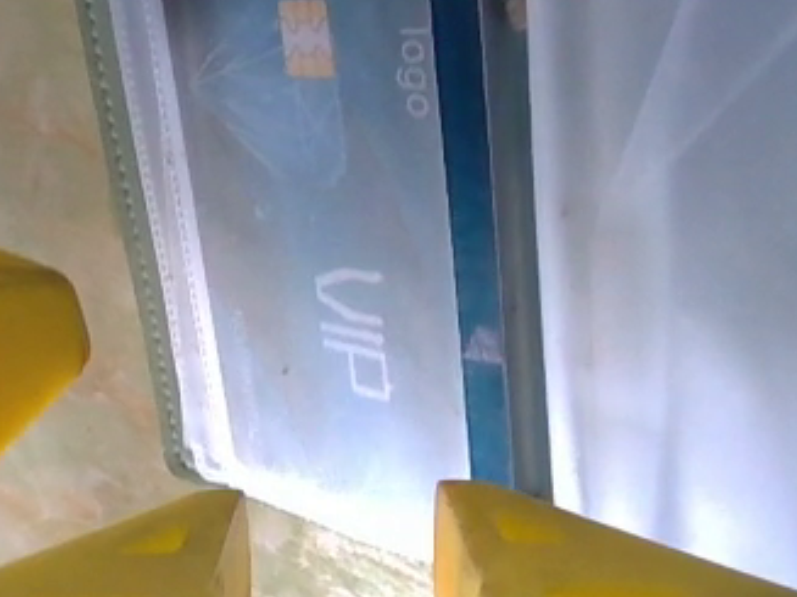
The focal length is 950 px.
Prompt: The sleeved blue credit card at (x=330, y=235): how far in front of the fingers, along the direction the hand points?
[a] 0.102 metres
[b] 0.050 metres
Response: [b]

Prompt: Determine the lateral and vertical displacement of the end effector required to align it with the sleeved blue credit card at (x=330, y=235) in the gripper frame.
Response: 0.001 metres to the left, then 0.005 metres up

